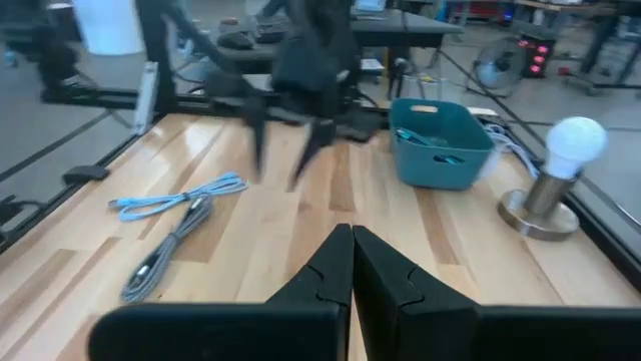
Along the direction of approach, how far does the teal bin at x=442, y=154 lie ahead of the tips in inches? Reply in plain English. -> 14.3 inches in the pointing direction.
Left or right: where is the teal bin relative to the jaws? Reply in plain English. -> From what I can see, right.
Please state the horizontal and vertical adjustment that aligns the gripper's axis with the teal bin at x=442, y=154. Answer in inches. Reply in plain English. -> Shift 6.5 inches right and 2.9 inches down.
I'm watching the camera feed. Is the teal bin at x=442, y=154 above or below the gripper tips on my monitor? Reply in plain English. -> In the picture, the teal bin at x=442, y=154 is above the gripper tips.
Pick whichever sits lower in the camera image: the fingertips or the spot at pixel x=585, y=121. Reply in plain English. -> The fingertips are lower in the camera image.
